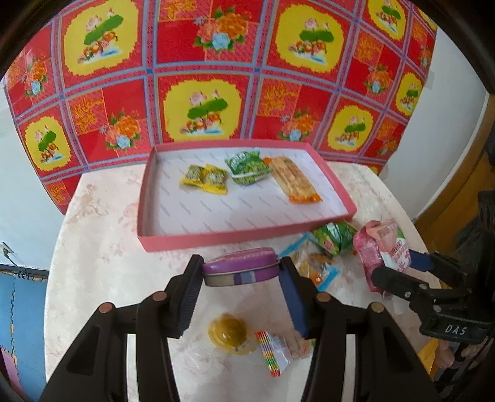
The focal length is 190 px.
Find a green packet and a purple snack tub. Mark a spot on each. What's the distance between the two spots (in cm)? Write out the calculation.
Green packet: at (246, 165), depth ~ 26.4 cm
Purple snack tub: at (251, 265), depth ~ 10.2 cm
Difference across the image ~ 9.6 cm
Depth difference = 26.4 - 10.2 = 16.2 cm
Straight-line distance = sqrt(difference across the image**2 + depth difference**2) = sqrt(9.6**2 + 16.2**2) = 18.8 cm
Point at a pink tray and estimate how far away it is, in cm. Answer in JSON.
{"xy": [178, 215], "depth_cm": 22.5}
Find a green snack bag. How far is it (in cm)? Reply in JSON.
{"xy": [334, 237], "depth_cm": 19.9}
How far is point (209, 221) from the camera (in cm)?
22.7
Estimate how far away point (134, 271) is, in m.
0.17
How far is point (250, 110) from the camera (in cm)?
26.3
